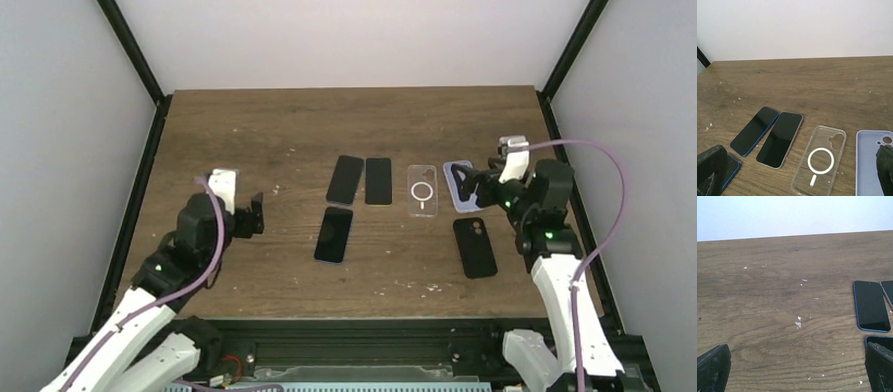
To center on the lavender case at (871, 163), the arm must translate right.
The remaining forward travel before the fingers are even with the lavender case at (871, 163) is 148 mm.
Looking through the wrist camera, the vertical separation between the gripper's forward line and the lavender case at (871, 163) is 167 mm down.
